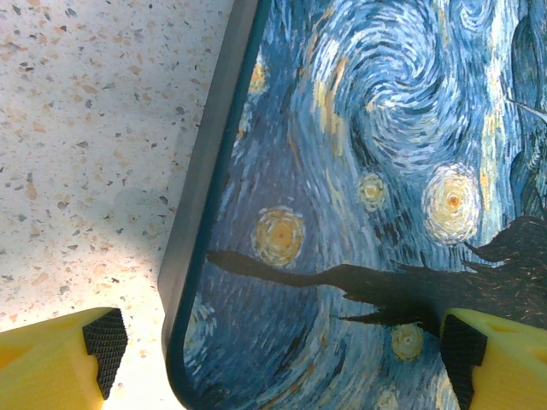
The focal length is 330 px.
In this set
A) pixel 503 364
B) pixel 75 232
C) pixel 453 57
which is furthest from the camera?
pixel 75 232

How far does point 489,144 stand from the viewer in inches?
3.83

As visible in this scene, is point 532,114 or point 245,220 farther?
point 532,114

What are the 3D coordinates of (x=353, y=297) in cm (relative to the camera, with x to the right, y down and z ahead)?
(2.0, 2.3, 8.1)

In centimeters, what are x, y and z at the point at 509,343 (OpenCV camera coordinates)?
(4.9, 2.9, 6.9)

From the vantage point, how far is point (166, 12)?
13.7 centimetres

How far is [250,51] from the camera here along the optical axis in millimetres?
71

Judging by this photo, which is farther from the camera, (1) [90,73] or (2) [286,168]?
(1) [90,73]

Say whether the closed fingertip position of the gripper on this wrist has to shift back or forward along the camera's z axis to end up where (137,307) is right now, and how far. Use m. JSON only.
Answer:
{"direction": "forward", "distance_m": 0.038}

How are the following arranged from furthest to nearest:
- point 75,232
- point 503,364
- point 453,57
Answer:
point 75,232 > point 453,57 > point 503,364

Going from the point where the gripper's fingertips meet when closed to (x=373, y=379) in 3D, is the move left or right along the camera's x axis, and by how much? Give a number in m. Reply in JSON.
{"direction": "right", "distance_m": 0.025}

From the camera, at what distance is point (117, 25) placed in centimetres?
13.0

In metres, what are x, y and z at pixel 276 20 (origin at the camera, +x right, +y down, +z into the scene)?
(0.001, -0.043, 0.076)

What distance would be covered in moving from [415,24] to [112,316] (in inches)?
4.50

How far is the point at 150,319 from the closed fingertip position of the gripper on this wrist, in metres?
0.07

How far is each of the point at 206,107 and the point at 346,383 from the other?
0.11 metres

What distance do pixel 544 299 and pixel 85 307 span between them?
16.1 centimetres

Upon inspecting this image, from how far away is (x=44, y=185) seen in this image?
0.394 feet

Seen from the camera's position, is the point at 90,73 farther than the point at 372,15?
Yes

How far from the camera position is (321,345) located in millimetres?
79

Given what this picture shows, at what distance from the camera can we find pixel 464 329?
0.264ft

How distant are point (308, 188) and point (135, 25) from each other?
0.11 meters

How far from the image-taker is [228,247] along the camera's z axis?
0.07 m

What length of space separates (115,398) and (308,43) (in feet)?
0.46

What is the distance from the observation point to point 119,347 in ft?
0.31

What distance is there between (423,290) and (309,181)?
0.04 meters

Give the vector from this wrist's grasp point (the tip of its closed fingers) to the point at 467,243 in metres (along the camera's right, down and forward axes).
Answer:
(0.055, -0.023, 0.003)
